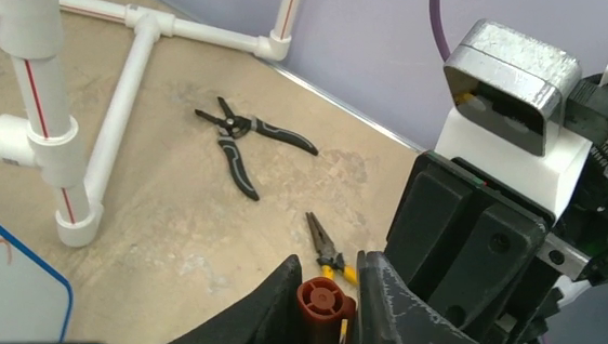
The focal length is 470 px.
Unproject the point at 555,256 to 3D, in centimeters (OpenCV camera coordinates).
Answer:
(9.8, 3.3, 16.9)

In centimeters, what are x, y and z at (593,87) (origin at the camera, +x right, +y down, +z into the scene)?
(9.6, -2.8, 14.4)

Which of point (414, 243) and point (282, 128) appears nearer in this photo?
point (414, 243)

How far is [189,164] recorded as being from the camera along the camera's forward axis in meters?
0.610

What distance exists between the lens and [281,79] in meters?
0.753

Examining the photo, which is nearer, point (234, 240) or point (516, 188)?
point (516, 188)

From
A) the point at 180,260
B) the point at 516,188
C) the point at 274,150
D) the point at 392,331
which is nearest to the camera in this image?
the point at 392,331

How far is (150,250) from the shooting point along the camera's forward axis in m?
0.529

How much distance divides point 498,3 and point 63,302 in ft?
1.940

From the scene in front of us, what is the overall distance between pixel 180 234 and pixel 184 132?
15.2cm

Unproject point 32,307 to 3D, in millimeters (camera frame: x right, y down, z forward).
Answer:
(-217, 110, 400)

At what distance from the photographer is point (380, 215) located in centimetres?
63.6

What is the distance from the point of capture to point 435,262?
0.181 m

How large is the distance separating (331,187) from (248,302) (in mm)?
548

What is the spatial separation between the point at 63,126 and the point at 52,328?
7.21 inches

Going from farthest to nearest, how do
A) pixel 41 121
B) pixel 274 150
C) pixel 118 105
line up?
pixel 274 150 → pixel 118 105 → pixel 41 121

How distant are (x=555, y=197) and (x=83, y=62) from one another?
0.654 m

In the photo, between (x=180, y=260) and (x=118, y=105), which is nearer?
(x=180, y=260)

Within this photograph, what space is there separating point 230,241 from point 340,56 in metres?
0.363

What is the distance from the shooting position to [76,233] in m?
0.481

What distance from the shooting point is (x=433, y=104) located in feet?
2.368

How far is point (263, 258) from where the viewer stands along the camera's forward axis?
55.6 cm

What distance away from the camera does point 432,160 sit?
0.618 feet
